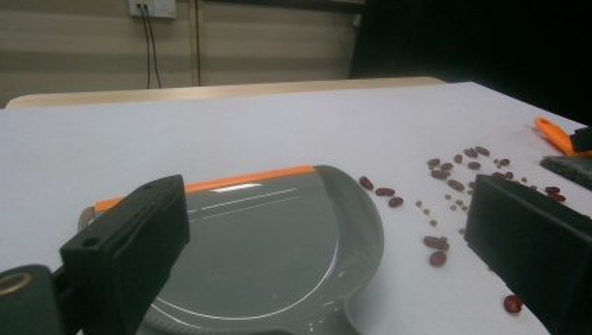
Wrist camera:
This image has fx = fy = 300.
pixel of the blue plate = blue plate not found
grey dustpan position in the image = (265, 257)
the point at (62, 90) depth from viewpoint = 1160 millimeters
